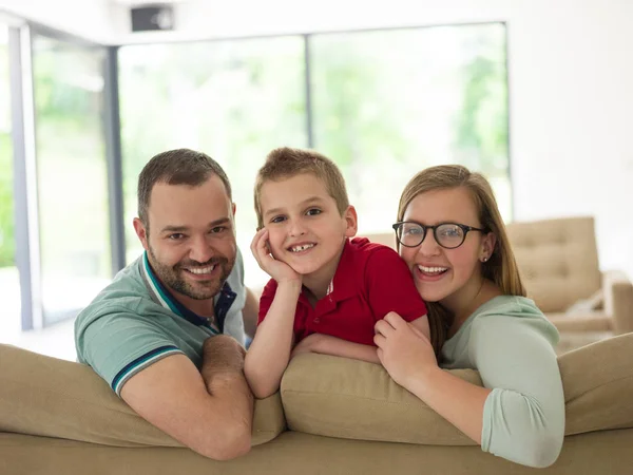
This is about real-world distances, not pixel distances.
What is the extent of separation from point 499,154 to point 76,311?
4.46m

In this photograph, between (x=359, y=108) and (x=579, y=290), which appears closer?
(x=579, y=290)

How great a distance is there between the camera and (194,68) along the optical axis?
7.57 metres

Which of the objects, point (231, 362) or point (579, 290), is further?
point (579, 290)

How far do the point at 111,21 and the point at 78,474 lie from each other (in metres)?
6.52

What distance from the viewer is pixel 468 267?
1.60m

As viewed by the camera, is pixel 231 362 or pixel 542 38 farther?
pixel 542 38

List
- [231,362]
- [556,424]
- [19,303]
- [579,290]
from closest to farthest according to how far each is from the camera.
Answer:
[556,424] → [231,362] → [579,290] → [19,303]

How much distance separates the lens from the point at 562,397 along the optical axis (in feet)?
4.08

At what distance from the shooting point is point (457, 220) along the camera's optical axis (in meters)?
1.59

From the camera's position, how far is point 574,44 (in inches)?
264

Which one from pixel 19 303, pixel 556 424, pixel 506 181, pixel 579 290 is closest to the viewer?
pixel 556 424

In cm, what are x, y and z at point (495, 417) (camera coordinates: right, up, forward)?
(31, -31, 122)

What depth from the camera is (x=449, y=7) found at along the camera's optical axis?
670 centimetres

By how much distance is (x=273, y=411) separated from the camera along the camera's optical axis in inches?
54.1

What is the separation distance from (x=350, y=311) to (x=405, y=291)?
137 millimetres

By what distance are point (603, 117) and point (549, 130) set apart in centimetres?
50

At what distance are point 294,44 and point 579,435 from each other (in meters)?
6.44

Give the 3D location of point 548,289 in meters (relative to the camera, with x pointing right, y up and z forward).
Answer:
(1.46, -0.33, 4.49)

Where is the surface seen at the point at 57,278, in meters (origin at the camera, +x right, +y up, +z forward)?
(-2.33, -0.36, 6.40)

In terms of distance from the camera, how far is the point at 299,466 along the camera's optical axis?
1.35m

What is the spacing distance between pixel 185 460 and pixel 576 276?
3637 millimetres

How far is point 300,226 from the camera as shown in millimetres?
1611
